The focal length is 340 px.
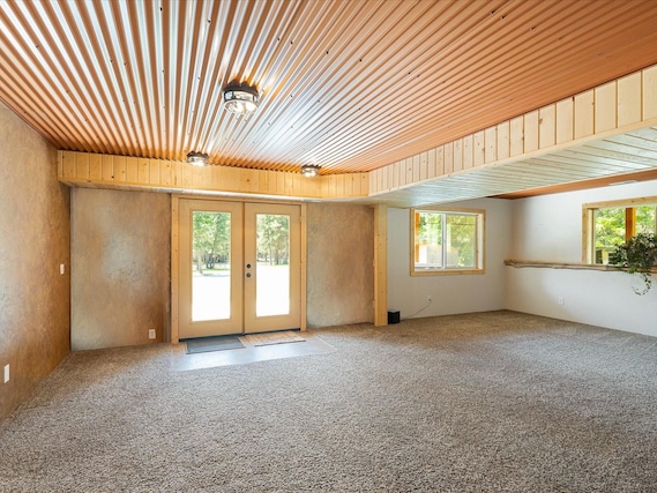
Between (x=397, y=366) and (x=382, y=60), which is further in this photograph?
(x=397, y=366)

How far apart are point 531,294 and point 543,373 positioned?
3802 millimetres

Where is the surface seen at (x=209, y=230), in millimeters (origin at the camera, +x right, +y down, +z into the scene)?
(-1766, -239, 4951)

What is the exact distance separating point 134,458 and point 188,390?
1.02 meters

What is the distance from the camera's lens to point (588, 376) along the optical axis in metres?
3.65

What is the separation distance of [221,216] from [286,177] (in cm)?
115

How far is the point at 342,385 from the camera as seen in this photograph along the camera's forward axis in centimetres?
333

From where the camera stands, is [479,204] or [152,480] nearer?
[152,480]

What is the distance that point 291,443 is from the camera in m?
2.32

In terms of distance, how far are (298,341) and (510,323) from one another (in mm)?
3865

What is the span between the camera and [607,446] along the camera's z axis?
7.81 feet

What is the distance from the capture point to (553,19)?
1630mm

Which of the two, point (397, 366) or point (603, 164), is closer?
point (603, 164)

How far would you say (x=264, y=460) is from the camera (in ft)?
7.02

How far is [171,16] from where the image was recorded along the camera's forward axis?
5.16 ft

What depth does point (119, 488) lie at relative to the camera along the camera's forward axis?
6.05ft

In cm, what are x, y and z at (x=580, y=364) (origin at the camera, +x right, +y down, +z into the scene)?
(292, 137, 404)

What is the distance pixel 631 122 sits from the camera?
2.21 metres

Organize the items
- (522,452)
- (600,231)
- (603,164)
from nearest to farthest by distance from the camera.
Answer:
(522,452) < (603,164) < (600,231)

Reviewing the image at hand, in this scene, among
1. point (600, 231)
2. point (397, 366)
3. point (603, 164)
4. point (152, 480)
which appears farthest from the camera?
point (600, 231)

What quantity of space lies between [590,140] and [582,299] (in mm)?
4908

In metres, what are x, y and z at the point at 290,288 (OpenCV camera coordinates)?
(-0.62, 0.67, 5.45)

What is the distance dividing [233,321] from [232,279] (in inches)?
25.2
